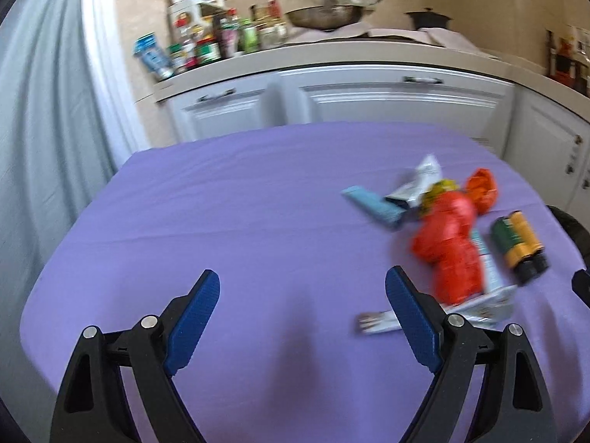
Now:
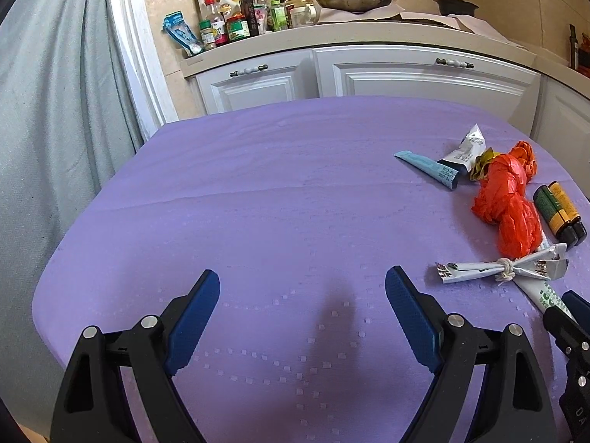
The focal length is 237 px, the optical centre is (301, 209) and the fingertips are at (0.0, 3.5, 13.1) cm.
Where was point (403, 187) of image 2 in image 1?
[346, 228]
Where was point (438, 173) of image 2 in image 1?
[379, 214]
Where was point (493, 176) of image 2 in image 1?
[435, 218]
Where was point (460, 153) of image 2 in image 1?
[409, 187]
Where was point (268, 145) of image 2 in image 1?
[223, 183]
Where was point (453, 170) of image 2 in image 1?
[395, 210]
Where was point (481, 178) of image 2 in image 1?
[428, 214]
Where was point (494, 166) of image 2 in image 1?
[436, 206]
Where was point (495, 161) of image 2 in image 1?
[439, 200]
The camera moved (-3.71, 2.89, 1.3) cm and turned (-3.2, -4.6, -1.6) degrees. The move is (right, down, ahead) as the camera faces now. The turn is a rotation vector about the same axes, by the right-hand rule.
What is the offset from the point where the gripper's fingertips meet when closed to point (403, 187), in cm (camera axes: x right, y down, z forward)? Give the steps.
Match in image 1: (346, 228)
Lens distortion: too large to triangulate
Estimated depth ≈ 20.8 cm
Right of the camera ≈ 9.6 cm
Down from the camera ≈ -2.1 cm
From the fingertips = (right, down, depth) - fingertips = (9.6, -2.1, 20.8) - (0.0, 3.5, 13.1) = (9.6, -5.6, 7.7) cm
Would closing now pinch that exact spot? no
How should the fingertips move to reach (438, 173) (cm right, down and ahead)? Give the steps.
Match in image 1: (379, 214)
Lens distortion: too large to triangulate
Estimated depth ≈ 19.8 cm
Right of the camera ≈ 13.0 cm
Down from the camera ≈ -3.4 cm
From the fingertips = (right, down, depth) - fingertips = (13.0, -3.4, 19.8) - (0.0, 3.5, 13.1) = (13.0, -6.9, 6.7) cm
Would closing now pinch that exact spot? no
